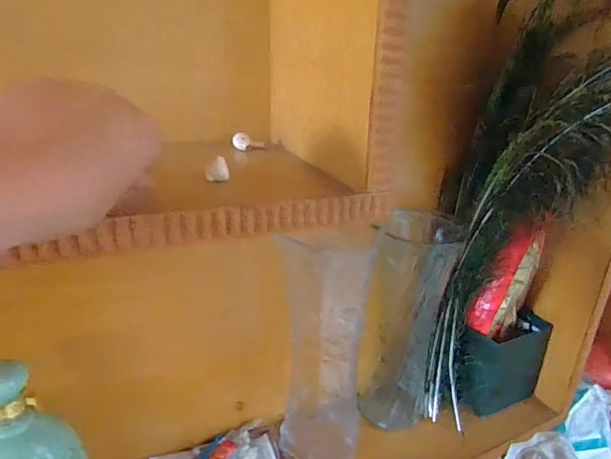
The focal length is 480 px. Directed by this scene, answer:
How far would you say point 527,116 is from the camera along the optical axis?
53.5 centimetres

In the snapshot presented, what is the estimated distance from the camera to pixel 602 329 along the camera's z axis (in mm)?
769

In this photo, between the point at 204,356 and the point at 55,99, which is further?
the point at 204,356

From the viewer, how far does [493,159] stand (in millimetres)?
571

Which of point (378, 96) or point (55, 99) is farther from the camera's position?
point (378, 96)

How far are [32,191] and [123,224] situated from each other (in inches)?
2.79

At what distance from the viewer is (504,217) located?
1.869ft

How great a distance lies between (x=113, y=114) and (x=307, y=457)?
0.461 meters

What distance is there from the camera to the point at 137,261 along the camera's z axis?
596 millimetres

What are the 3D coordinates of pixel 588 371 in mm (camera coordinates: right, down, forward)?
(454, 227, 684)

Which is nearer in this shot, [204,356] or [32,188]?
[32,188]

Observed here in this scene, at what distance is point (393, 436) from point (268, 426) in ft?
0.543

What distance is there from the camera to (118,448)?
56.7 cm

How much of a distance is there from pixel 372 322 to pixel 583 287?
0.932ft

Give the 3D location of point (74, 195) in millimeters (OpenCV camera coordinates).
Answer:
(-101, -13, 243)

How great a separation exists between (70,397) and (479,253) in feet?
1.652

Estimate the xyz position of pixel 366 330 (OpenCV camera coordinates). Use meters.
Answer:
(0.082, 0.133, 0.613)

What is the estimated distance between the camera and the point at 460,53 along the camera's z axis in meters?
0.582

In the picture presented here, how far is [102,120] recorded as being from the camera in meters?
0.254

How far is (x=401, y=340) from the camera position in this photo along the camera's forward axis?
60.5 cm

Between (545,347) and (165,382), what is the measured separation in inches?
20.40

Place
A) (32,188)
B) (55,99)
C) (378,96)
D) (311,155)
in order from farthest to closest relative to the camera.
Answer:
1. (311,155)
2. (378,96)
3. (55,99)
4. (32,188)

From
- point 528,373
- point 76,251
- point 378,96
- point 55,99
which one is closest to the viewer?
point 55,99
